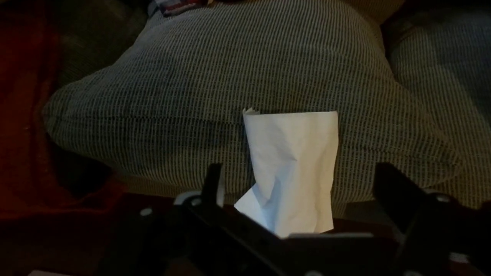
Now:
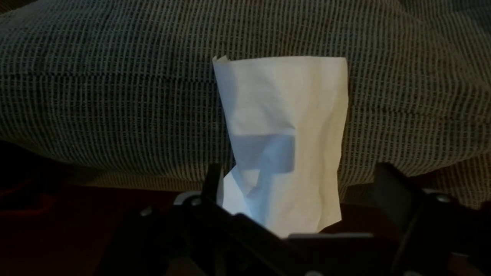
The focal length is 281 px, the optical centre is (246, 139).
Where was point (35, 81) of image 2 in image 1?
[123, 121]
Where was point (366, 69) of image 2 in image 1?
[352, 118]
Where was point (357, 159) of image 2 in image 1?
[345, 183]
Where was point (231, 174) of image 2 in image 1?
[251, 190]
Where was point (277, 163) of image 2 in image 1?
[285, 184]
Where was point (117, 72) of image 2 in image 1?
[177, 116]
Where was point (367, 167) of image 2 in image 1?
[353, 189]
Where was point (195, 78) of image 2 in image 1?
[230, 121]
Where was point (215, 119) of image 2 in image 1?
[242, 150]
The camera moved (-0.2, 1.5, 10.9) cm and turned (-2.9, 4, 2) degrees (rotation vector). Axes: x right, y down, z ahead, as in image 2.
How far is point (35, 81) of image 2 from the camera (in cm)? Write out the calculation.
Match in image 1: (123, 121)
Lens distortion: small
Corrected for the turn = (123, 121) rotated by (2.9, -4, -2) degrees = (97, 111)
Parallax in x = 97 - 35 = 62 px
Pixels from centre = 97 - 246 = -149 px
Depth = (focal length × move right - pixels from centre × move ahead) / parallax = (281 × (-0.2) - (-149) × 10.9) / 62 = (-56.2 - (-1624.1)) / 62 = 1567.9 / 62 = 25.3 cm
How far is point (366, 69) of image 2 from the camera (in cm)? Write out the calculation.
Match in image 1: (352, 118)
Lens distortion: small
Corrected for the turn = (352, 118) rotated by (2.9, -4, -2) degrees = (330, 101)
Parallax in x = 330 - 366 = -36 px
Pixels from centre = 330 - 246 = 84 px
Depth = (focal length × move right - pixels from centre × move ahead) / parallax = (281 × (-0.2) - 84 × 10.9) / (-36) = (-56.2 - 915.6) / (-36) = -971.8 / (-36) = 27.0 cm
